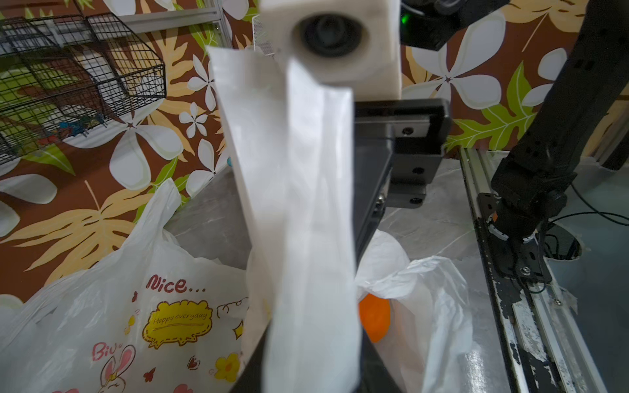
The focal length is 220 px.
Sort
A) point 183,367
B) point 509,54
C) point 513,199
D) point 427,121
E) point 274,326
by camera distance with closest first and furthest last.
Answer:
point 274,326 < point 427,121 < point 183,367 < point 513,199 < point 509,54

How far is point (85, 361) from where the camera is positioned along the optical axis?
0.27 meters

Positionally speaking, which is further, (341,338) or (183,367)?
(183,367)

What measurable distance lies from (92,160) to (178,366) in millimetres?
412

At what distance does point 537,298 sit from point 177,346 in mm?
551

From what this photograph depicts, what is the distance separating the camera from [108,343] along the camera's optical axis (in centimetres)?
28.6

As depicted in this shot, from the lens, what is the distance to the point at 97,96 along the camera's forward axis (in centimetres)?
43.6

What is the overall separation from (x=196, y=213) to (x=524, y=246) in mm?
711

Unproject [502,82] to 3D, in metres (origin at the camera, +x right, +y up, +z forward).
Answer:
(0.454, 0.251, 0.527)

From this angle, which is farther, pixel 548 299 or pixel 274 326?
pixel 548 299

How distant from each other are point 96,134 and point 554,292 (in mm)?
859

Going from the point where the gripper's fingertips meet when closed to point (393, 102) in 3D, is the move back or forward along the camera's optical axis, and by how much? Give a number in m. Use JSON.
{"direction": "forward", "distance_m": 0.017}

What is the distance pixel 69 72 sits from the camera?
0.40 metres

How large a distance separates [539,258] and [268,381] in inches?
19.76

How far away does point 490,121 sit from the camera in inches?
22.96

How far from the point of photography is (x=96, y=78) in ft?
1.42

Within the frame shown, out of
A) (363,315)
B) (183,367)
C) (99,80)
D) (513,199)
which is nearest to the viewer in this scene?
(363,315)

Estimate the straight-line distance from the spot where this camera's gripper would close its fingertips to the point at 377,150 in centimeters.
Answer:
7.6

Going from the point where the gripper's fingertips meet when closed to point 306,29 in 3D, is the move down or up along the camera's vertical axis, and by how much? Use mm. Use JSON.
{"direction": "up", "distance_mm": 98}

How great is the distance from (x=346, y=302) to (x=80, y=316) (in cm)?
38.6

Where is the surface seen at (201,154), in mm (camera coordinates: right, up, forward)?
(-351, 117, 695)

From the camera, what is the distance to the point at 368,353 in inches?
2.63

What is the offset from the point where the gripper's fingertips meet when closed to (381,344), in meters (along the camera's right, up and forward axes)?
(0.099, -0.152, 0.222)

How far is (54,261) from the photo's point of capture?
1.351 feet

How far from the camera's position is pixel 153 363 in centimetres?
31.5

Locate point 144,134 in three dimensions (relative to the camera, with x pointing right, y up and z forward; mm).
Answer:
(-408, 135, 533)

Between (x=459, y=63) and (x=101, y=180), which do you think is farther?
(x=459, y=63)
